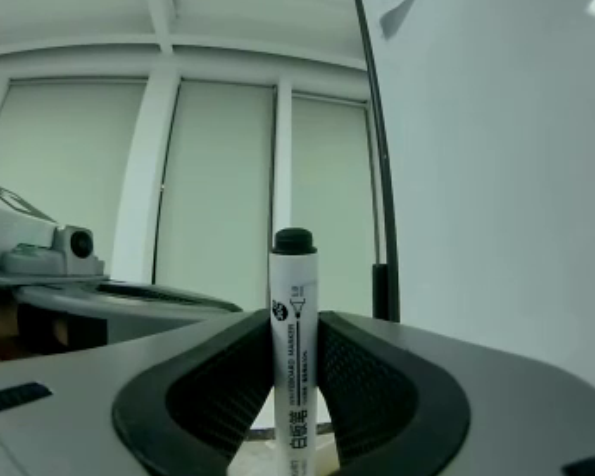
Q1. what is distance between the spot at x=263, y=69 and the spot at x=187, y=247
Give it in m. A rough figure will do. Use a full sentence.
A1. Measured point to point, the spot at x=263, y=69 and the spot at x=187, y=247 are 1.4 m apart.

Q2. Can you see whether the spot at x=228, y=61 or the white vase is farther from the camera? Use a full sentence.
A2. I can't see the white vase here.

Q3. depth from camera for the marker
Give it in m. A rough figure will do. Use a full sentence.
A3. The camera is separated from the marker by 0.1 m.

